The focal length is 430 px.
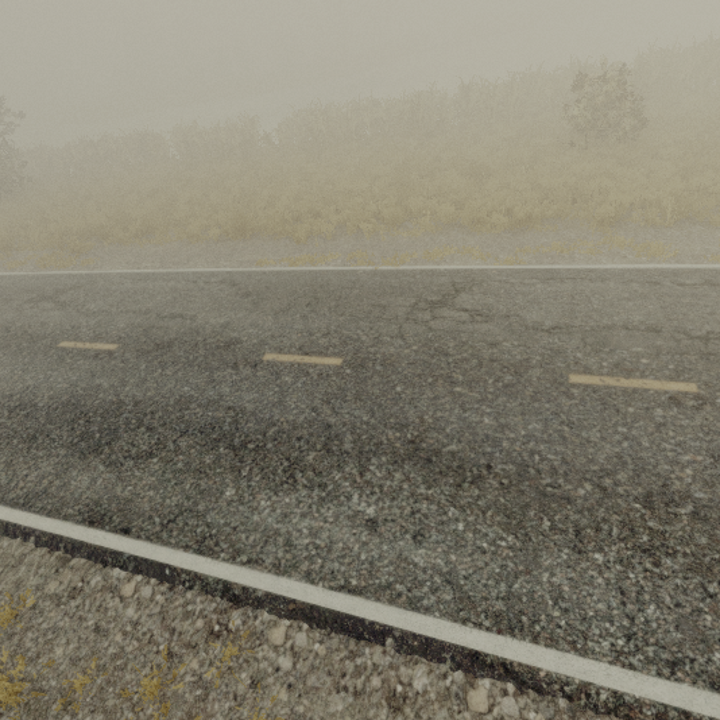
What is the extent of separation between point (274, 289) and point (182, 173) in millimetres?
15189

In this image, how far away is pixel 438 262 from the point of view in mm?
10136

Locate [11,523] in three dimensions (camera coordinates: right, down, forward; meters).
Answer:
(-4.81, 2.26, 5.83)

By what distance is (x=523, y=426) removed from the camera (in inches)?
221

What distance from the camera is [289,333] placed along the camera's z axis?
27.1 ft

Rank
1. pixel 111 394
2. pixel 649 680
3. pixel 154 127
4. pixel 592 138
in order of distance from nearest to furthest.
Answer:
pixel 649 680
pixel 111 394
pixel 592 138
pixel 154 127

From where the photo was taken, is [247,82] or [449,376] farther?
[247,82]

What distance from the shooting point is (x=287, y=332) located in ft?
27.2

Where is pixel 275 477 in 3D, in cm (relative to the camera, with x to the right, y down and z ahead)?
(-111, 156, 563)

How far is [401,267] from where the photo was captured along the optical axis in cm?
994

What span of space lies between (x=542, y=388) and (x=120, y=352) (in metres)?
7.87

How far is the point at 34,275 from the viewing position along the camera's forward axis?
13439mm

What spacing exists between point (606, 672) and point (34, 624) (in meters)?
5.93

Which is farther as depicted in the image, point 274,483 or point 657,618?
point 274,483

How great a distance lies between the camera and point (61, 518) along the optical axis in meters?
5.73

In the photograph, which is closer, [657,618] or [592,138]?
[657,618]

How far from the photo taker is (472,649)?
3.85m

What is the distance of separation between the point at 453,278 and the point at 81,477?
7.51 metres

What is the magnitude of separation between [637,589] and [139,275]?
41.6ft

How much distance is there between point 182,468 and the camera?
19.8ft

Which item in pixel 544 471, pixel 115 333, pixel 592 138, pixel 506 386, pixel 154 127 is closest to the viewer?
pixel 544 471

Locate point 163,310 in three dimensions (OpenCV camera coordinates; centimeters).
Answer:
(-450, -112, 989)
